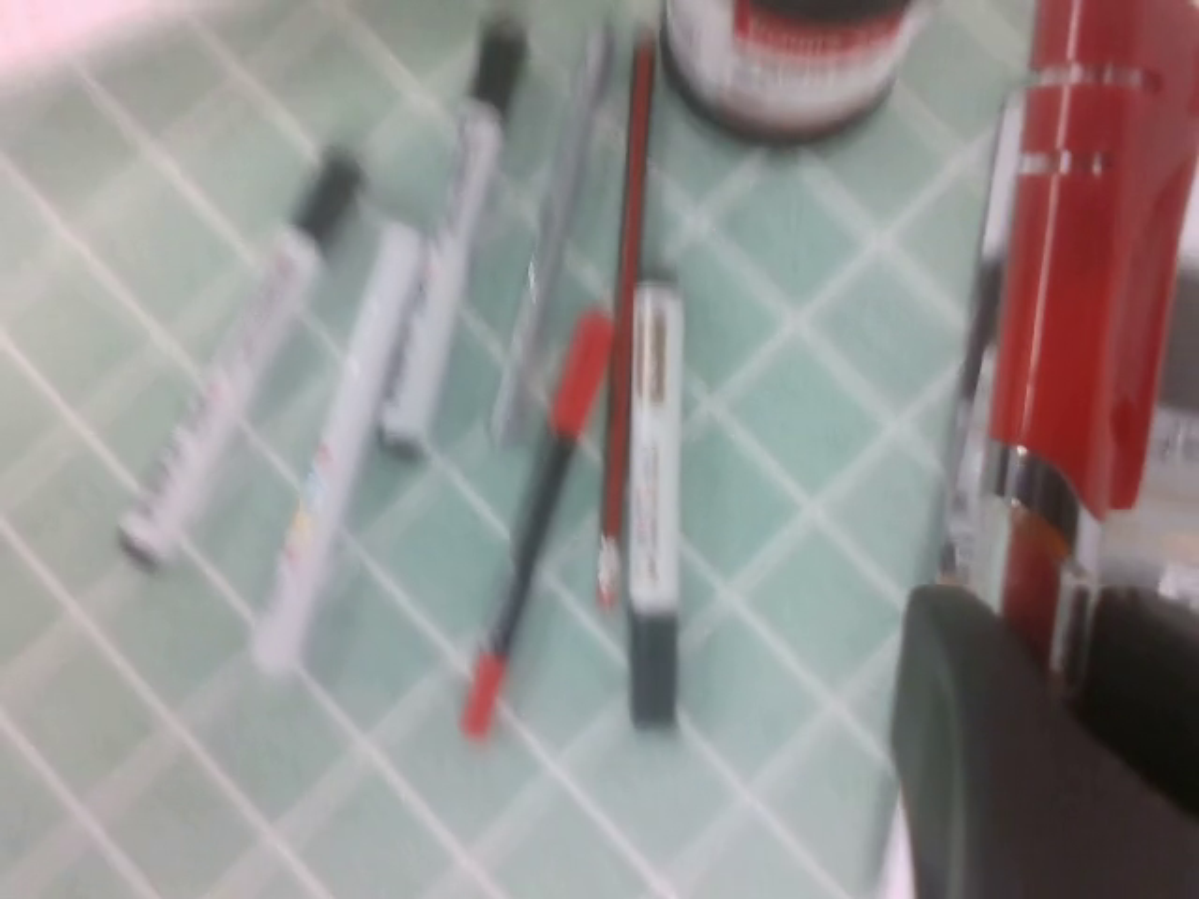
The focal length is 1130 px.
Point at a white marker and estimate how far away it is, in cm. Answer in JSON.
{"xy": [173, 497], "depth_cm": 36.8}
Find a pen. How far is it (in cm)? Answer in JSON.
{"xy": [585, 369], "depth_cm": 38.4}
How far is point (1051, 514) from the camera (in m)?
0.106
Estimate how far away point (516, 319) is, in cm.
39.4
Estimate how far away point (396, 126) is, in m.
0.404
